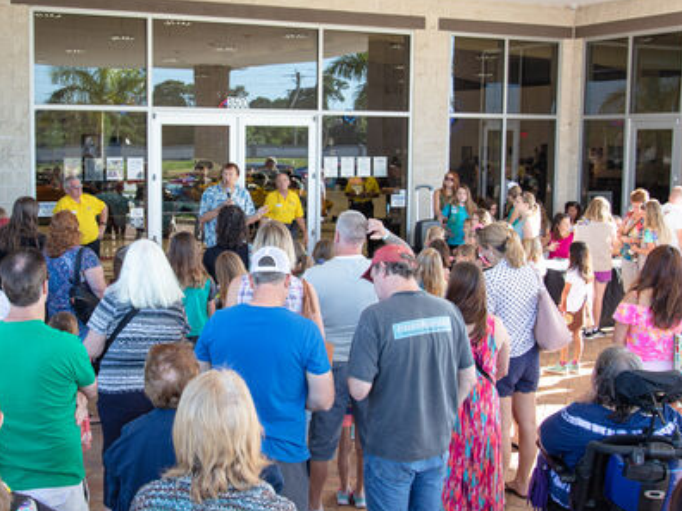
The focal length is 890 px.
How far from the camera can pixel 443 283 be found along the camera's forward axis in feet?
16.4

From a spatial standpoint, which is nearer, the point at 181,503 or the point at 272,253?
the point at 181,503

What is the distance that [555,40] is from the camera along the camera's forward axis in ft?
50.3

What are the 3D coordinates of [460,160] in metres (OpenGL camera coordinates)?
(1.92, 1.53, -14.71)

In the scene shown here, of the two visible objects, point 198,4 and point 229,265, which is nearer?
point 229,265

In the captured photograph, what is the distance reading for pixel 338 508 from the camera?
573 cm

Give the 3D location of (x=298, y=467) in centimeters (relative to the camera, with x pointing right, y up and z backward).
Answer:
(-19, -97, -405)

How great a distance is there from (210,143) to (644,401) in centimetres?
946

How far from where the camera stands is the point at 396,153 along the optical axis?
14081 mm

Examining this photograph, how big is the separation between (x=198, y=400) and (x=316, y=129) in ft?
36.4

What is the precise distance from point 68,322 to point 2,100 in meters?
6.86

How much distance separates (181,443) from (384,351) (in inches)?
65.3

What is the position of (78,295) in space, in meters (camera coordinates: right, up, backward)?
(-1.90, -0.29, -6.31)

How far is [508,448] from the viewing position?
604 centimetres

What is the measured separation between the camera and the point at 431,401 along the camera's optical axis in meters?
4.07

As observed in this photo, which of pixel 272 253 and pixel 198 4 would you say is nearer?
pixel 272 253

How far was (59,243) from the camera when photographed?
6323mm

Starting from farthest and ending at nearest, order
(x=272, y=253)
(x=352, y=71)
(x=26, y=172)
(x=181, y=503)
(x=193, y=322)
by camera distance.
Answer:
(x=352, y=71)
(x=26, y=172)
(x=193, y=322)
(x=272, y=253)
(x=181, y=503)

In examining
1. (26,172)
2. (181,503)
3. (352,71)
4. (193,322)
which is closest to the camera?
(181,503)

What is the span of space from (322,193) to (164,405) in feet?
34.1

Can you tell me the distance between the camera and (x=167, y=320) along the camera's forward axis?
444cm

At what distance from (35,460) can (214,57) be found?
9.57 m

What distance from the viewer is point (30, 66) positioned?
35.8ft
